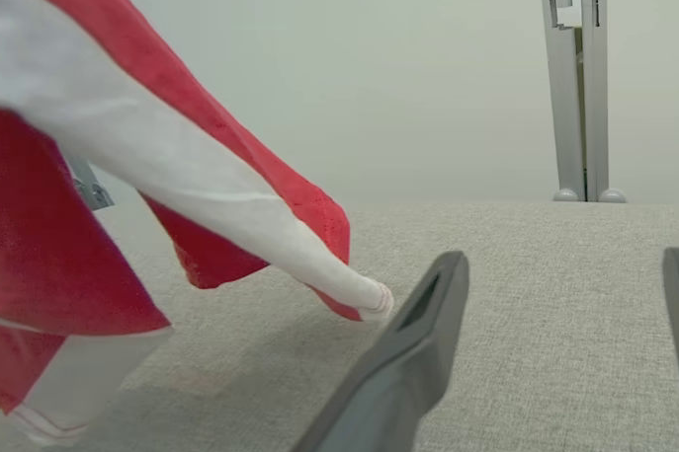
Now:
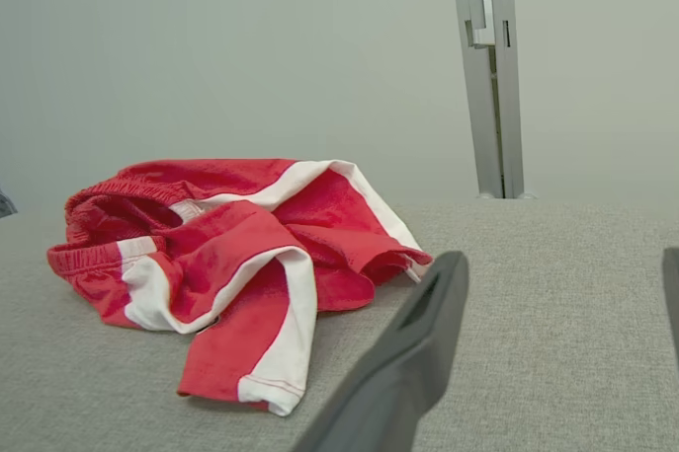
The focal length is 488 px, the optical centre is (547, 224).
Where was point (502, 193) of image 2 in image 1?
[584, 187]
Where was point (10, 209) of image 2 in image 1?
[107, 200]
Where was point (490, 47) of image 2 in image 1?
[576, 29]
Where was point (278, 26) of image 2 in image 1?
[351, 12]
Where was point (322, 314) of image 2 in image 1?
hidden
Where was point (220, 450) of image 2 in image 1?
out of view
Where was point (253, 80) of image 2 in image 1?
[327, 70]
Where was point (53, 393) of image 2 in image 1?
[88, 441]
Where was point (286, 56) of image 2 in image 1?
[359, 44]
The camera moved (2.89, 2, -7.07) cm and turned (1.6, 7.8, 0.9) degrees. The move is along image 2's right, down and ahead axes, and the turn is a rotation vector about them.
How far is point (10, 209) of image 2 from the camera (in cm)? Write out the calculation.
Match in image 1: (107, 200)
Lens distortion: too large to triangulate
Depth by eye: about 93.1 cm
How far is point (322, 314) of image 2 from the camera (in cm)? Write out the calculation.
Match in image 1: hidden, so can't triangulate
Depth by eye: about 31.1 cm
